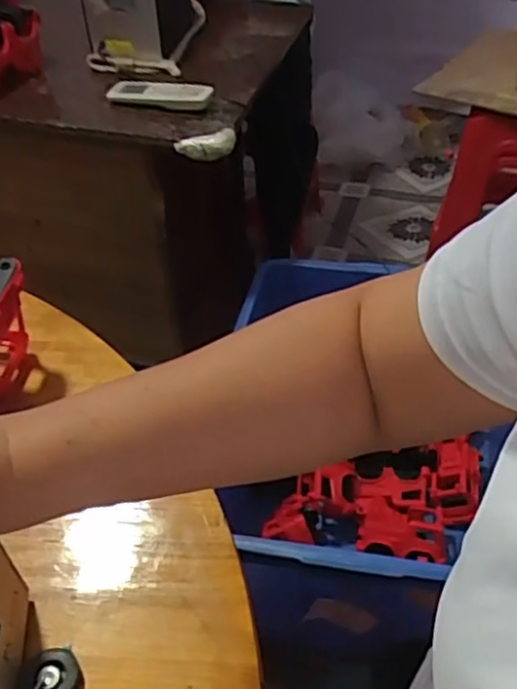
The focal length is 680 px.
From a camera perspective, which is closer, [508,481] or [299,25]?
[508,481]

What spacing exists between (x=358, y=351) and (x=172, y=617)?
201 millimetres

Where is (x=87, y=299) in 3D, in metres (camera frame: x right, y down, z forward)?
(-0.341, -0.087, 1.385)

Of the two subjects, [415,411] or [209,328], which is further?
[209,328]

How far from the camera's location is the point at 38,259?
4.415ft

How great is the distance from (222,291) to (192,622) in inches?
60.82

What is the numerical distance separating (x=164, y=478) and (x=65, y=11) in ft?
4.528

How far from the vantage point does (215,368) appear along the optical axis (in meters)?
0.317

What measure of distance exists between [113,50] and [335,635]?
1.011 meters

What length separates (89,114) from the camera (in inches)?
42.31

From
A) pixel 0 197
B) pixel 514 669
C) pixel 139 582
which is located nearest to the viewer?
pixel 514 669

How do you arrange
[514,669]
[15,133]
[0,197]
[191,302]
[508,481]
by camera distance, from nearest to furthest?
[514,669] < [508,481] < [15,133] < [0,197] < [191,302]

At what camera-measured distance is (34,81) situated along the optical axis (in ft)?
3.962

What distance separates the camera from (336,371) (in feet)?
1.090

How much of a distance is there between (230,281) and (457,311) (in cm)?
164.3

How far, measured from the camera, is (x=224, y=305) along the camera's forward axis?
1942 millimetres

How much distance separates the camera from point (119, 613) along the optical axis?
405 mm

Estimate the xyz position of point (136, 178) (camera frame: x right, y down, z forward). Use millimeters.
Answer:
(-193, -261, 1111)

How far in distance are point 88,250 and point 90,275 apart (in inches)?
2.39

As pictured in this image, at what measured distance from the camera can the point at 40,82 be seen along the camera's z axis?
47.57 inches

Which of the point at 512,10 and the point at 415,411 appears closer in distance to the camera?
the point at 415,411

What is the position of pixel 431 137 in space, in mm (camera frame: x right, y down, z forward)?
(601, -710, 2392)

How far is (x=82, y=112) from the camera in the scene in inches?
43.12
